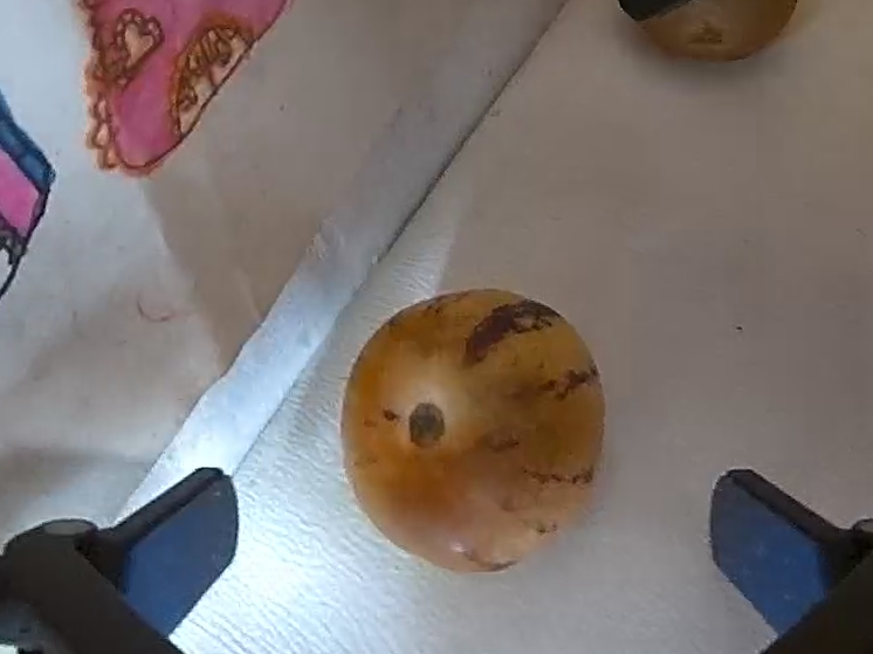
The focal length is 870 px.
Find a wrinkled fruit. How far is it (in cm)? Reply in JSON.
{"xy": [473, 418], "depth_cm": 14.0}
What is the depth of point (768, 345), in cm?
18.6
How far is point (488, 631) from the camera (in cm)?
15.2
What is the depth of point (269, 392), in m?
0.18
